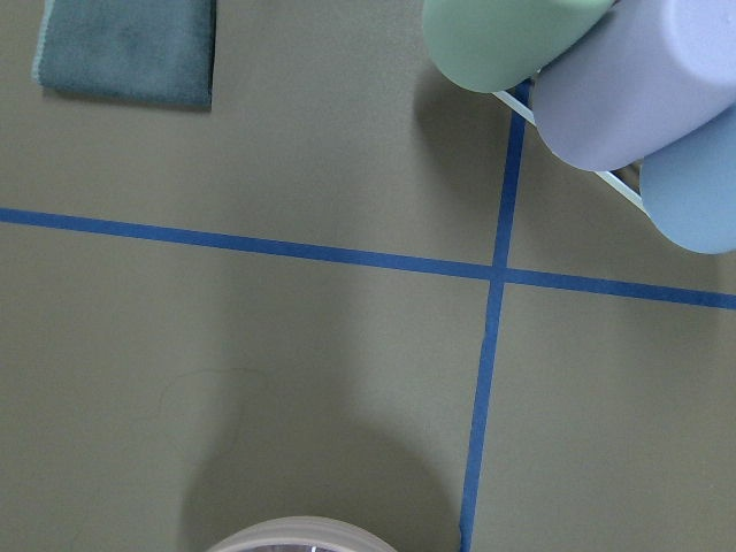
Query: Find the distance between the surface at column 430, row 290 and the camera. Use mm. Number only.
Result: 375
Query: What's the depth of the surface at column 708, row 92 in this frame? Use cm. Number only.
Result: 22.0
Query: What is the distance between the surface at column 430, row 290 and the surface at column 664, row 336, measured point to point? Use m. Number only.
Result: 0.164
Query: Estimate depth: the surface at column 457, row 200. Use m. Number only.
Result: 0.373
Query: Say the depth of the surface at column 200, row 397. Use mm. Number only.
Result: 385
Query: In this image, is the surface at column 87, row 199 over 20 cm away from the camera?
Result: yes
